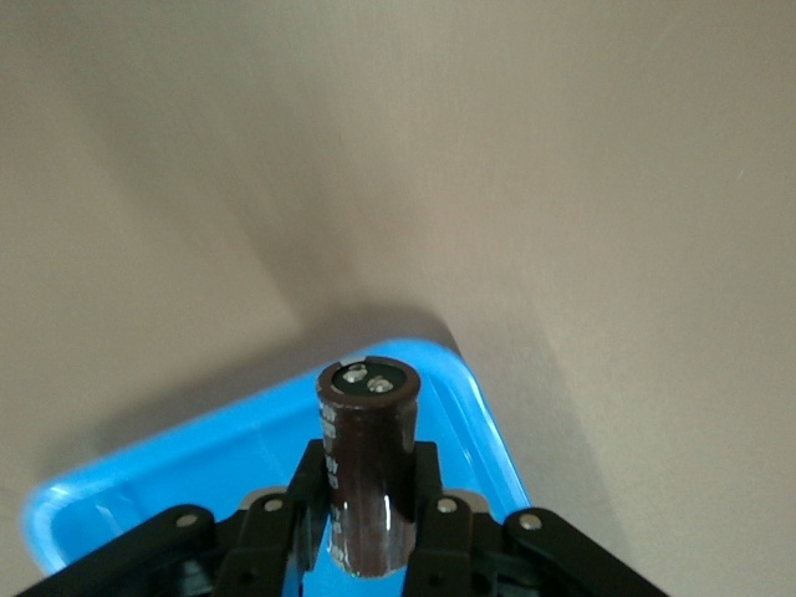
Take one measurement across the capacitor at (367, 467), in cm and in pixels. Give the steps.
Physical span ≈ 2.5 cm
Edges: (327, 467), (414, 467)
Span in pixels = 414 - 327 = 87 px
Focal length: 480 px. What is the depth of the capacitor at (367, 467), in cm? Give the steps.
Distance = focal length × physical span / span in pixels = 480 × 2.5 / 87 = 13.8 cm
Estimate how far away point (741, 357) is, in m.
0.257
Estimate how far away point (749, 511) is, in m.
0.281
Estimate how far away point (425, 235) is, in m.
0.245
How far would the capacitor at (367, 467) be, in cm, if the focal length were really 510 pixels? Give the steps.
Distance = focal length × physical span / span in pixels = 510 × 2.5 / 87 = 14.7 cm
